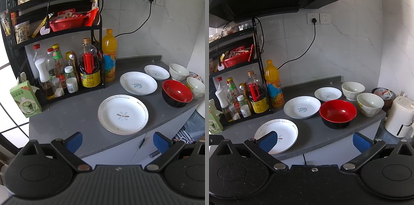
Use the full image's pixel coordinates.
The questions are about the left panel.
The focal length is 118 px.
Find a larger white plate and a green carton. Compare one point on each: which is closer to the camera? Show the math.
Larger white plate: at (138, 83), depth ≈ 65.2 cm
Green carton: at (25, 101), depth ≈ 38.8 cm
Depths: 38.8 < 65.2
Closer to the camera: green carton
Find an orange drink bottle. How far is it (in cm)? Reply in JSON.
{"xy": [109, 55], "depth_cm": 52.7}
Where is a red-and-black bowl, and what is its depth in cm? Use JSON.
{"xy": [177, 93], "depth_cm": 58.0}
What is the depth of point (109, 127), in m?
0.43
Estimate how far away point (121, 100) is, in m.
0.53
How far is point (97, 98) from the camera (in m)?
0.56
